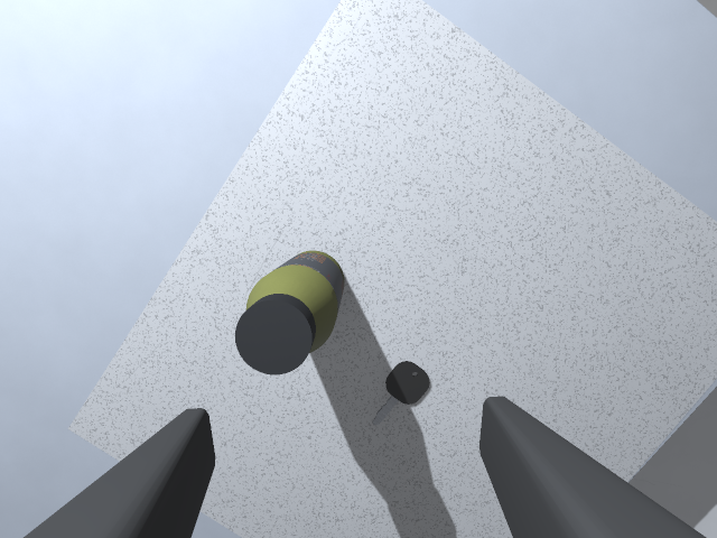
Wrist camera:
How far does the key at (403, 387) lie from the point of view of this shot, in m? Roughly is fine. 0.30
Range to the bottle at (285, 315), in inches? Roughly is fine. 6
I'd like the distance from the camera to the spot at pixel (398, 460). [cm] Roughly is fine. 31
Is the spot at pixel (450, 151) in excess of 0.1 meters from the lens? Yes
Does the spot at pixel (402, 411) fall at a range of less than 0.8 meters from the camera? Yes
